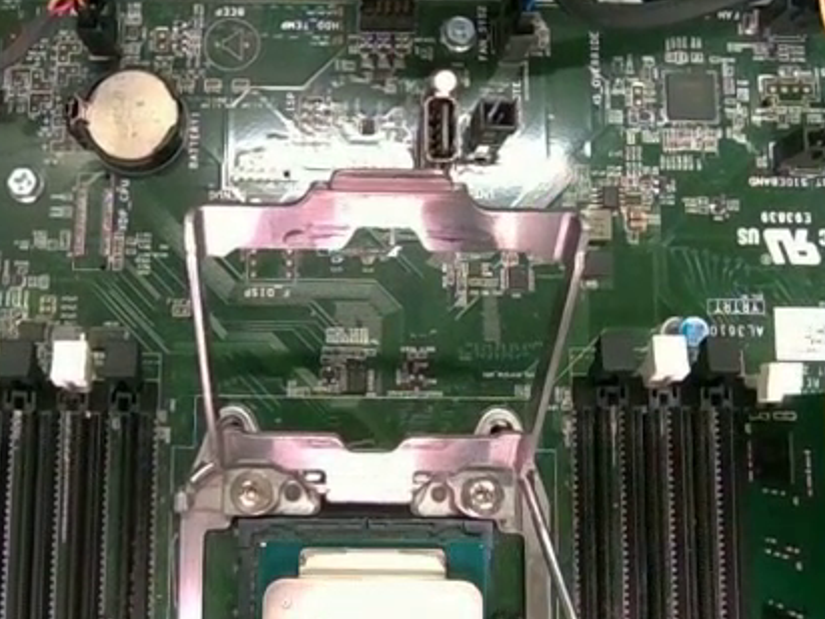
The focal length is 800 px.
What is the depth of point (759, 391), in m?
0.151
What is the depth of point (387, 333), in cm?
16.9
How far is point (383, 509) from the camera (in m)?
0.161
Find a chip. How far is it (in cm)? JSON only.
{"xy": [687, 89], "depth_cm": 17.5}
